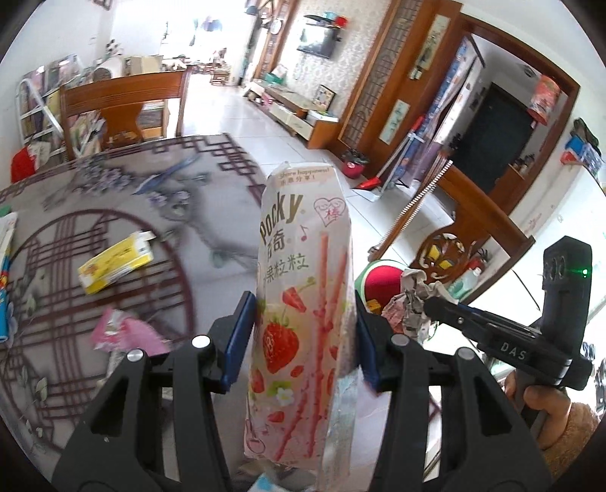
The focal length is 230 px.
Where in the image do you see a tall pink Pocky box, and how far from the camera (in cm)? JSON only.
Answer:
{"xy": [303, 288], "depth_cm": 9.2}

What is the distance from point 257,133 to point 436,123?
2.041 metres

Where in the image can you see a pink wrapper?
(129,333)

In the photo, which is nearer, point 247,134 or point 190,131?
point 190,131

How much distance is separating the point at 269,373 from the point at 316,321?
33 mm

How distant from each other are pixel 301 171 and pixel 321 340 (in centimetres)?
7.9

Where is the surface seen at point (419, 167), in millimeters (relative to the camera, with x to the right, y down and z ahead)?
(1492, -885, 2584)

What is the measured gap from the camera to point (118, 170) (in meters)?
0.400

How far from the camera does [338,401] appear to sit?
7.8cm

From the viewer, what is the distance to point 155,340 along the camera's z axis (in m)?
0.180

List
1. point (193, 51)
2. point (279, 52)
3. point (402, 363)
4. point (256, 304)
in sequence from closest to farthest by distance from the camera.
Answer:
point (402, 363), point (256, 304), point (279, 52), point (193, 51)

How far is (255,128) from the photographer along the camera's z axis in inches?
102.02

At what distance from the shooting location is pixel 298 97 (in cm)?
280.2

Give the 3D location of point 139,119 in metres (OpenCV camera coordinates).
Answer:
(-0.463, -0.339, 0.484)

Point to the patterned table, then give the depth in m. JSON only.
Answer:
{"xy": [114, 197], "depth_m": 0.348}

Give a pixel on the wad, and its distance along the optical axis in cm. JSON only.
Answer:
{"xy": [411, 303], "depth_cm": 19.7}

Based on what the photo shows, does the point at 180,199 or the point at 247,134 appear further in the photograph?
the point at 247,134

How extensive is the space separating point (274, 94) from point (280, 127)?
56.1cm

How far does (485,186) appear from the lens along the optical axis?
2692 millimetres

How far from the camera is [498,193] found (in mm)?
2059

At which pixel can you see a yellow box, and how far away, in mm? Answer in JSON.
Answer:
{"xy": [117, 261], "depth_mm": 241}

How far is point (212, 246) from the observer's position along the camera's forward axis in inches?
14.00
